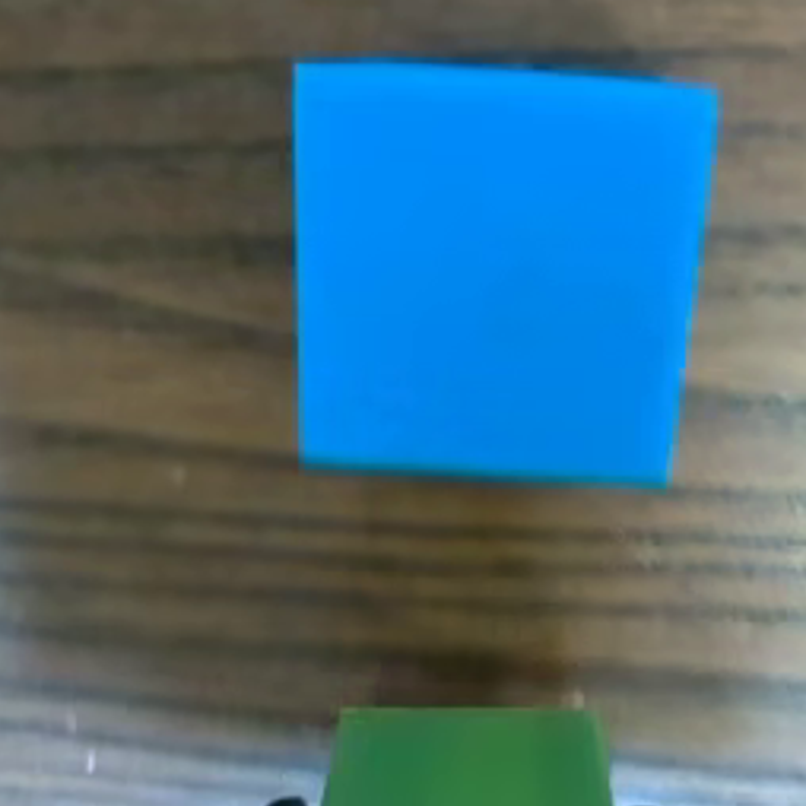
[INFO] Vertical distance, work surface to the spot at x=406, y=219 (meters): 0.024
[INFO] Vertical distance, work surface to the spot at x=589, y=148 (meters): 0.025
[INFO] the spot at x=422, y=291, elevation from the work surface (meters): 0.024
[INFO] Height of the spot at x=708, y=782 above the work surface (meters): 0.000
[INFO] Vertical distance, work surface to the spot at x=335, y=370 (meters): 0.025
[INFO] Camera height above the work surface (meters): 0.094
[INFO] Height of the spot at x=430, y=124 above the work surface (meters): 0.025
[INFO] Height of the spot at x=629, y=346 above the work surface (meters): 0.026
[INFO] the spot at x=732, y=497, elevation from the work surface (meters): 0.000
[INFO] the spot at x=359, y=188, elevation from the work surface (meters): 0.024
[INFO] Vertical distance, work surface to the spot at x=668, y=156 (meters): 0.026
